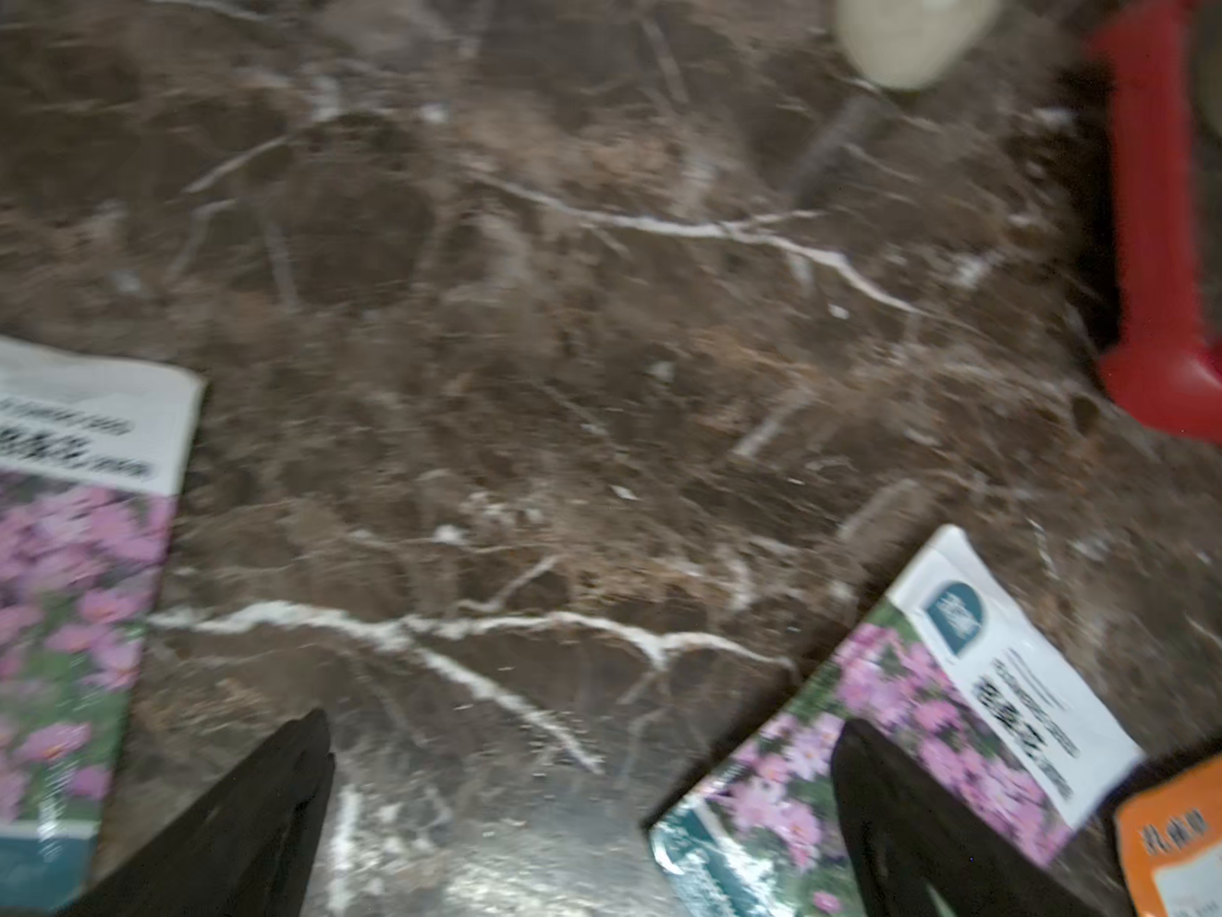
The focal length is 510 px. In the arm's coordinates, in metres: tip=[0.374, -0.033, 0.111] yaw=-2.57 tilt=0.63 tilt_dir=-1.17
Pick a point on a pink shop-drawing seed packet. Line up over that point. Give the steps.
Pink shop-drawing seed packet: pixel (17, 450)
Spot straight below the gripper: (543, 644)
Offset right in the image ≈ -0.180 m
Offset up in the image ≈ 0.066 m
Image right, in the arm's axes = (cos(yaw), sin(yaw)) = (cos(-2.57), sin(-2.57)) = (-0.841, -0.541)
Image up, in the arm's axes = (-sin(yaw), cos(yaw)) = (0.541, -0.841)
Move = offset right × image right + offset up × image up = -0.180 × (-0.841, -0.541) + 0.066 × (0.541, -0.841) = (0.187, 0.042) m
Target = tip + move = (0.374, -0.033) + (0.187, 0.042) = (0.561, 0.009) m
Distance to move = √(0.187² + 0.042²) = 0.192 m
Already lined up (within 0.02 m)? 0.192 ≥ 0.02, so no
